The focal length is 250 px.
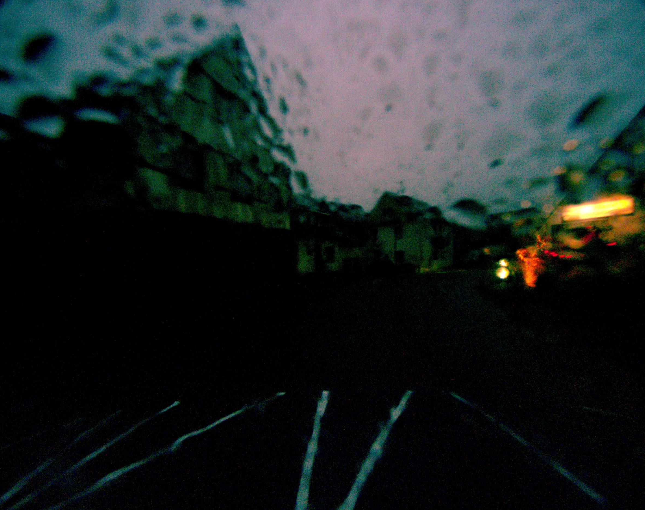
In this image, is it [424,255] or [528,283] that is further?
[424,255]

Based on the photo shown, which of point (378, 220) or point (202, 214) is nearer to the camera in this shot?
point (202, 214)

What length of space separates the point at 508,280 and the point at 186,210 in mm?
20009

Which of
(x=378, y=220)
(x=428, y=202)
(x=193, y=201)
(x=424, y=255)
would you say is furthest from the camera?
(x=428, y=202)

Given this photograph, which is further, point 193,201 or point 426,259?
point 426,259

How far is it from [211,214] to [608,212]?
630 inches

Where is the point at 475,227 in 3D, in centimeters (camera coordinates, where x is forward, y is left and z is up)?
(5186, -3198, 570)

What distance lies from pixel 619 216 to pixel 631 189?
1092 millimetres

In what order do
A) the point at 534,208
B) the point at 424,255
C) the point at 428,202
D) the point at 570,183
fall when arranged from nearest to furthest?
the point at 570,183
the point at 424,255
the point at 428,202
the point at 534,208

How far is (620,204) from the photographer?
34.2 ft

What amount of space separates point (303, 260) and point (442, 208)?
25.3 m

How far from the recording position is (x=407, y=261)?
31.5 m

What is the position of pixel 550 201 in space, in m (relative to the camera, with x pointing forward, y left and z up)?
(12.24, -11.26, 2.65)

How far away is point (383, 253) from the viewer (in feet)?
112

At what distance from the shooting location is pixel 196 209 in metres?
6.85

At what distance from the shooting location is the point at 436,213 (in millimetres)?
34025

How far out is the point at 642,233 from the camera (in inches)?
393

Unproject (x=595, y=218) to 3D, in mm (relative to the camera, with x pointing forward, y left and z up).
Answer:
(11099, -12296, 1641)

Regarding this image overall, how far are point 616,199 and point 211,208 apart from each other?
1613 cm

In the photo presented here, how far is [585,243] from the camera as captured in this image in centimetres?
1134

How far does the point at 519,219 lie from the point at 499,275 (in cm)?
3148

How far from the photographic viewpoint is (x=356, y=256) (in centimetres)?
2678

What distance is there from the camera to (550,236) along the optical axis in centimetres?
1245
